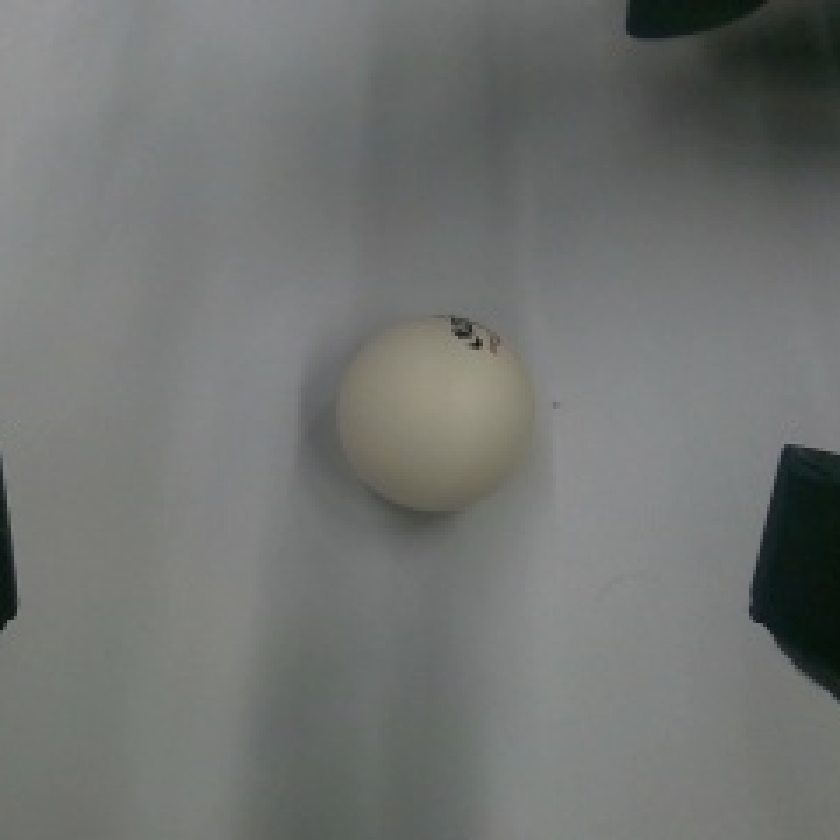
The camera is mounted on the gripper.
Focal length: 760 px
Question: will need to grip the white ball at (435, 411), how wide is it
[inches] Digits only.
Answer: 1.5

